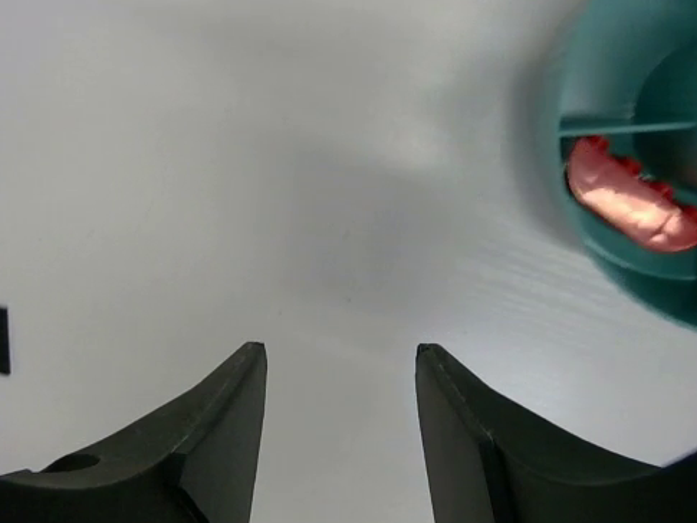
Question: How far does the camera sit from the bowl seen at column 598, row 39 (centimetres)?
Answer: About 23.4 centimeters.

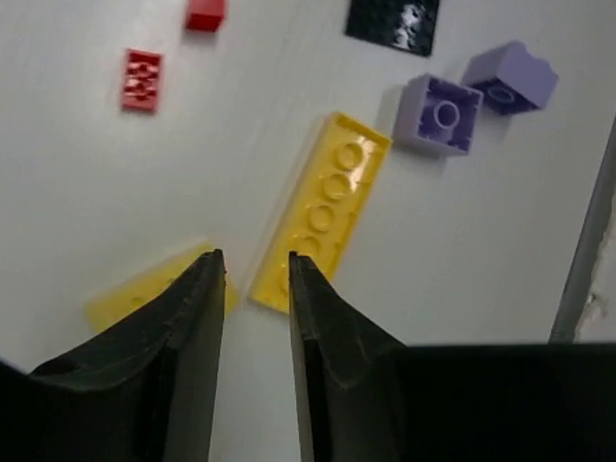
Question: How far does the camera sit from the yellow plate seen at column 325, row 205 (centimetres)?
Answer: About 25.1 centimeters.

